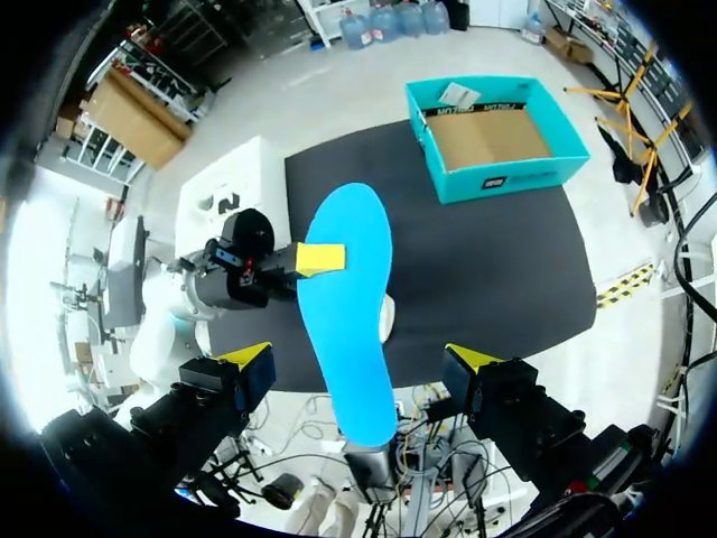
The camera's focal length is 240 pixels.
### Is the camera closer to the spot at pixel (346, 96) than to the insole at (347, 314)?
No

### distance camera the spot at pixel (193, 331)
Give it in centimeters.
28.4 centimeters

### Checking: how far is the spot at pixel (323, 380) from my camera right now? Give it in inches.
22.0 inches

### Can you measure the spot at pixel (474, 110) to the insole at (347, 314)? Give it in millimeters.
697 millimeters

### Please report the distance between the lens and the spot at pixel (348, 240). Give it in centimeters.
20.7 centimeters

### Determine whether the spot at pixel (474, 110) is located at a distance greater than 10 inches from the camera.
Yes

